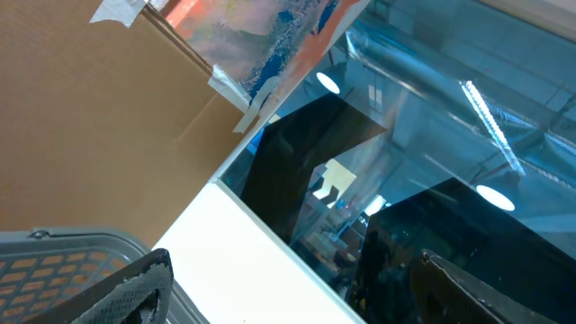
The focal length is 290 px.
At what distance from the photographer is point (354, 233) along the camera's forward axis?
30.32 inches

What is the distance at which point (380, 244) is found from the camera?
0.748 metres

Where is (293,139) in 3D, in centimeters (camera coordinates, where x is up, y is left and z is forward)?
(6.9, -1.2, 88.2)

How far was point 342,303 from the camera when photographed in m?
0.724

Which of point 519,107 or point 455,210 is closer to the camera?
point 455,210

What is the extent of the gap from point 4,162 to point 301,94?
701mm

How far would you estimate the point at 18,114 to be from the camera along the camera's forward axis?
0.402 m

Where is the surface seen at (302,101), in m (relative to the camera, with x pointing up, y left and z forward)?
(0.188, -0.040, 0.905)

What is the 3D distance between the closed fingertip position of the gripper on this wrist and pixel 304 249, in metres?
0.727

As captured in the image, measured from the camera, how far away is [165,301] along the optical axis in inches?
3.71

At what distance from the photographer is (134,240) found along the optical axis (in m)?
0.515

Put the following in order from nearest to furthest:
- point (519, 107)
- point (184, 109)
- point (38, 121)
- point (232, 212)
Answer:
point (38, 121)
point (184, 109)
point (232, 212)
point (519, 107)

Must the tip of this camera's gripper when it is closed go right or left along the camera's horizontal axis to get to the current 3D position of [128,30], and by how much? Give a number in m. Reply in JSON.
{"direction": "left", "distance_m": 0.244}

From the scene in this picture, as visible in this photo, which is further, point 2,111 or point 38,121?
point 38,121

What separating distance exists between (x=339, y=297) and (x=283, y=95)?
578mm

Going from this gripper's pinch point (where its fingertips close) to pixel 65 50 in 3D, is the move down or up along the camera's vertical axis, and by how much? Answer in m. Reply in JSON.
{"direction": "up", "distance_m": 0.186}

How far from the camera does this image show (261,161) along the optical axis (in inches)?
34.95

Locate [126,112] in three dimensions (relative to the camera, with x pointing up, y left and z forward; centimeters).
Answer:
(9.0, 29.4, 52.2)

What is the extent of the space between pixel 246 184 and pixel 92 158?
16.75 inches

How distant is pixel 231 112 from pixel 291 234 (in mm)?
367

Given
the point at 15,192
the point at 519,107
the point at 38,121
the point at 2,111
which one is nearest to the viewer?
the point at 2,111

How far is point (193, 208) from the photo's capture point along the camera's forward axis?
872 millimetres

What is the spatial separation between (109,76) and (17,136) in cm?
15.1

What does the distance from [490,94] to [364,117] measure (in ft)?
4.632

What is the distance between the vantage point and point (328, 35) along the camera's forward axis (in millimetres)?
860

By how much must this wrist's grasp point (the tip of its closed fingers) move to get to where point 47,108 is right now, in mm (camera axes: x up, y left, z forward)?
(112, 353, 326)
